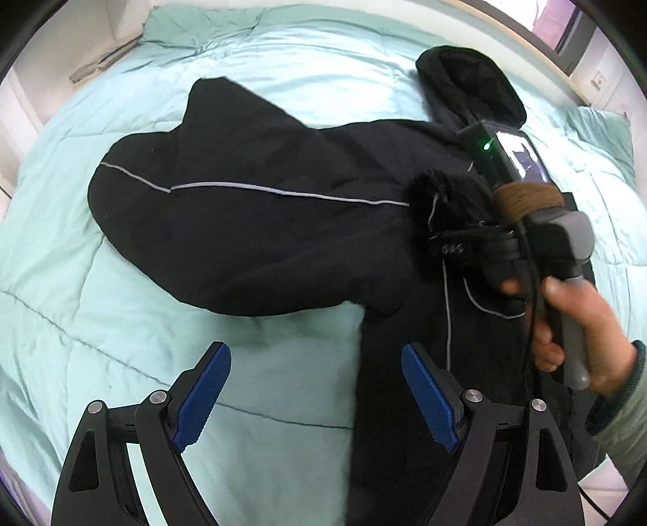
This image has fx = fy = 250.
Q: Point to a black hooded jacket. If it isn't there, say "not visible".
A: x=259, y=227
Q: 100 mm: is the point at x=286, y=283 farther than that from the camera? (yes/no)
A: yes
